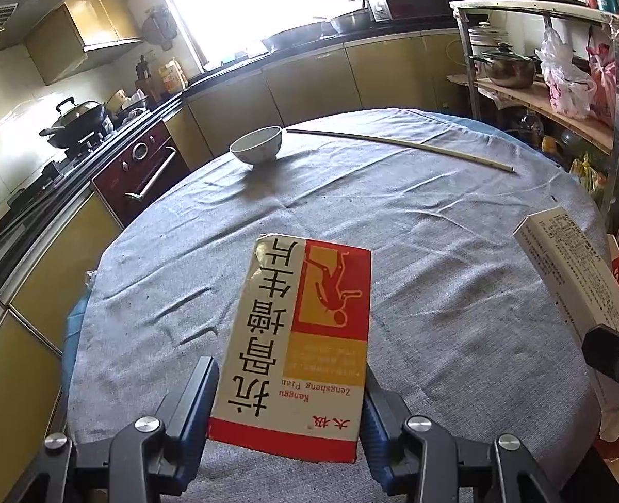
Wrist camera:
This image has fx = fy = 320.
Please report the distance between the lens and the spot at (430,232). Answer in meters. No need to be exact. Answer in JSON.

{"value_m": 0.36}

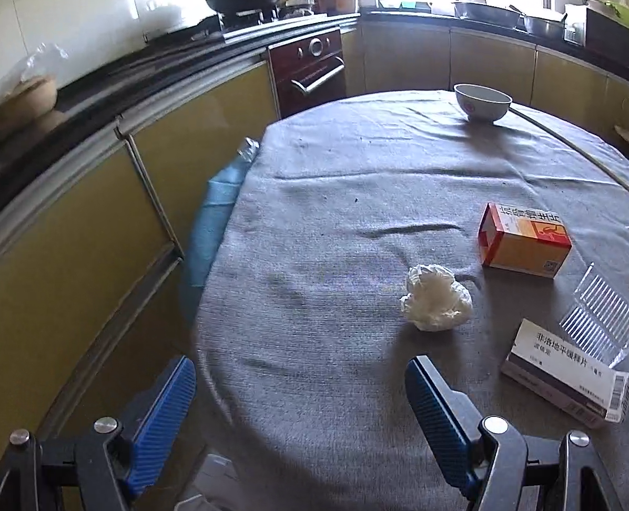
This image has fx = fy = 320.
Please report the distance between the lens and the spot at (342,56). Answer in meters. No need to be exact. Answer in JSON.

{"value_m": 1.05}

